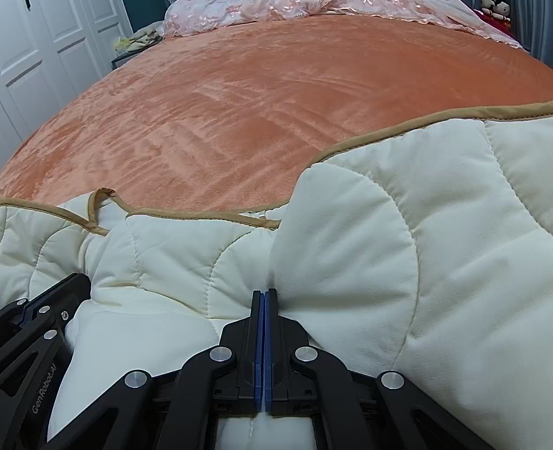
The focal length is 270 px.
(1) At what distance from the camera does the surface at (x=343, y=344) appear?
Options: 168 mm | 243 mm | 80 mm | 116 mm
Solution: 80 mm
(2) Under 2600 mm from the camera, the surface at (x=91, y=46)?
Options: No | Yes
Solution: Yes
(3) Pick the nearer of the surface at (x=461, y=161) and the surface at (x=122, y=433).
Options: the surface at (x=122, y=433) | the surface at (x=461, y=161)
Solution: the surface at (x=122, y=433)
(4) Distance of the surface at (x=129, y=253) from the lens?
Options: 119 mm | 77 mm | 185 mm
Solution: 119 mm
(5) distance from camera to the surface at (x=177, y=44)?
Options: 779 mm | 206 mm | 1516 mm | 400 mm
Solution: 779 mm
(6) If I'm looking through this camera, how far away is the surface at (x=448, y=221)?
Options: 720 mm | 69 mm | 150 mm | 329 mm
Solution: 69 mm
